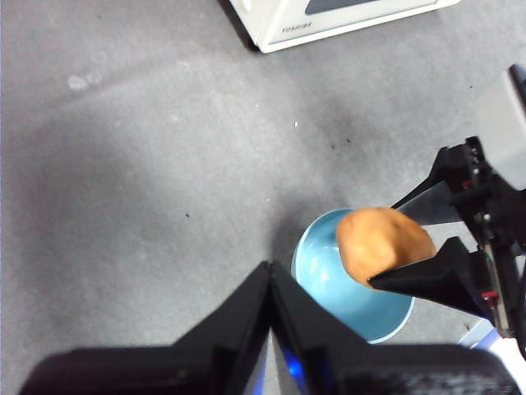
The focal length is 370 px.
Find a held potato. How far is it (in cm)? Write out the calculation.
Position in the image: (382, 242)
Opposite edges: (342, 260), (415, 221)
Size in pixels = √((415 − 342)² + (260 − 221)²) = 83 px
Actual size ≈ 6.2 cm
Distance from the camera = focal length × actual size / size in pixels = 370 × 6.2 / 83 = 27.6 cm
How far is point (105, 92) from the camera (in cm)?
37.5
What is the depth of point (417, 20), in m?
0.563
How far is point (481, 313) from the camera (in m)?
0.218
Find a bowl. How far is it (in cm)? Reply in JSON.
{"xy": [329, 281], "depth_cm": 38.2}
